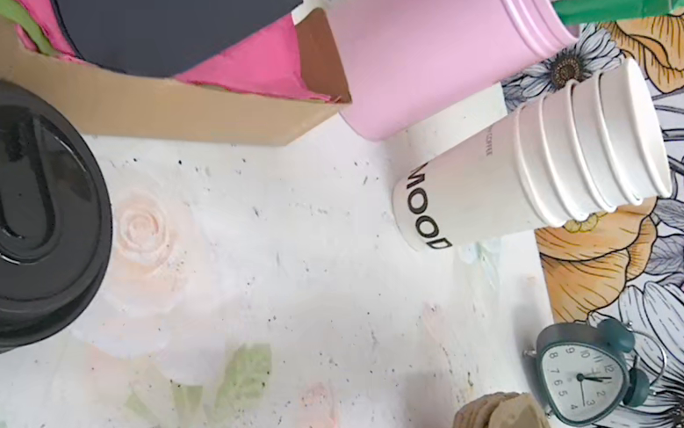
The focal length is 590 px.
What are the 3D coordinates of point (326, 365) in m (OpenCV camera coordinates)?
(-0.011, 0.086, 0.351)

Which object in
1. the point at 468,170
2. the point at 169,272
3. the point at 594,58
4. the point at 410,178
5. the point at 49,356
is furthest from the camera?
the point at 594,58

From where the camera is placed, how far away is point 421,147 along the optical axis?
0.547 meters

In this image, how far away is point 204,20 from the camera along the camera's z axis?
286 millimetres

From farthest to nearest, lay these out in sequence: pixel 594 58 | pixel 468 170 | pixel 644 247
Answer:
pixel 594 58, pixel 644 247, pixel 468 170

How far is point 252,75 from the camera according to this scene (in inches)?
12.45

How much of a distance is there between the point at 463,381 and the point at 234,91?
0.311m

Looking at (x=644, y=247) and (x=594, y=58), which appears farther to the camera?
(x=594, y=58)

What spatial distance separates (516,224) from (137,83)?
0.965 ft

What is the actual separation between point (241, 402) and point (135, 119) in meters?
0.139

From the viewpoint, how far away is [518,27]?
40.2 centimetres

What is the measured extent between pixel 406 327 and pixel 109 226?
0.895 ft

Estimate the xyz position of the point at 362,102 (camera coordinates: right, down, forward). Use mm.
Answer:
(12, -76, 462)

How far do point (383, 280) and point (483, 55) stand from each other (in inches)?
6.08

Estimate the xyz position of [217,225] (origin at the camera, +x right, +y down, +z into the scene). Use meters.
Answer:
(-0.069, 0.007, 0.314)

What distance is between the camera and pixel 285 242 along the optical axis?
0.355 metres

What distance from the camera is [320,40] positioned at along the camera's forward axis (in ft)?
1.222

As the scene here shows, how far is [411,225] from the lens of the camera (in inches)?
18.44

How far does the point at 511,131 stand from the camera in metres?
0.432

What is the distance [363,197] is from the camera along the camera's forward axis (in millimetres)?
445

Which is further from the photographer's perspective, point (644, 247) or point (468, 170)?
point (644, 247)

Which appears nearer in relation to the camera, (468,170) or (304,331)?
(304,331)

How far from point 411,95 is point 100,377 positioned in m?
0.297
